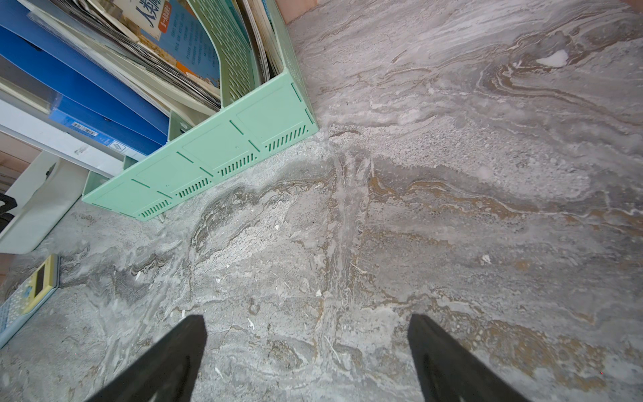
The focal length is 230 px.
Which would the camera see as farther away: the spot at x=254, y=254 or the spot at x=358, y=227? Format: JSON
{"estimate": "spot at x=254, y=254"}
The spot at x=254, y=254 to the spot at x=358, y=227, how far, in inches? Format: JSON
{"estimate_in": 5.0}
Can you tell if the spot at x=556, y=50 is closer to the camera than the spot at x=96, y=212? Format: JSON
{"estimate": true}
